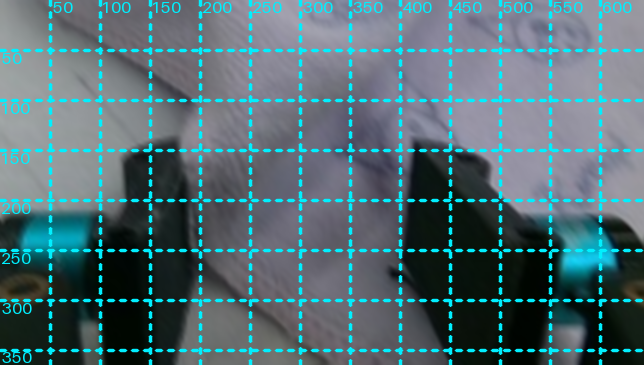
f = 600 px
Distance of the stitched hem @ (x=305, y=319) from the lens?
Approximately 9.1 centimeters
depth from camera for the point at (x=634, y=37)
Approximately 15.3 centimeters
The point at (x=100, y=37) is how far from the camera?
Approximately 11.2 centimeters
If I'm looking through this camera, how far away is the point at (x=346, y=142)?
Approximately 10.8 centimeters
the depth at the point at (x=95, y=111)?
Approximately 11.8 centimeters
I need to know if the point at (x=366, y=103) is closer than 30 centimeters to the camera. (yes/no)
Yes
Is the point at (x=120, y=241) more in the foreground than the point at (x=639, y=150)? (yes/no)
Yes
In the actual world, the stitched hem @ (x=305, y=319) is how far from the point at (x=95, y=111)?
Approximately 6.2 centimeters
